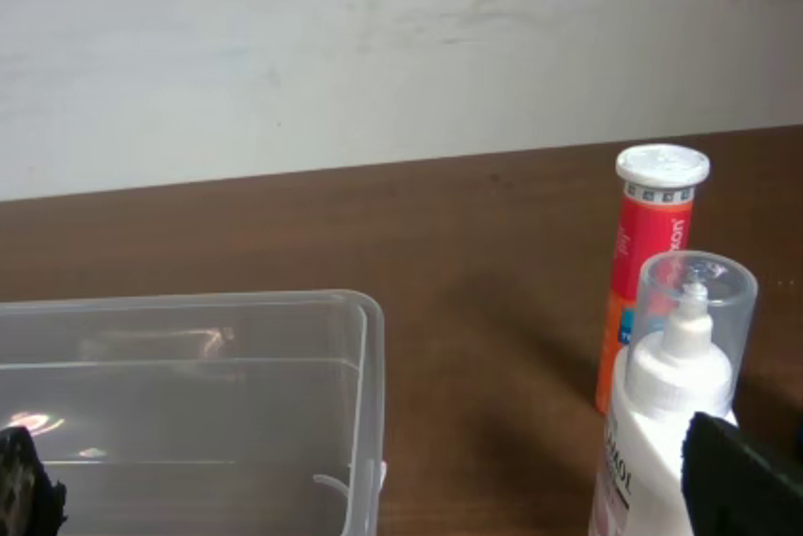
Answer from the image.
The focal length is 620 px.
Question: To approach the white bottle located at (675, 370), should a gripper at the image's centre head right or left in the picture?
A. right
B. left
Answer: A

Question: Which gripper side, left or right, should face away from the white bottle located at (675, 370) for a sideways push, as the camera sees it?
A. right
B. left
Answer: B

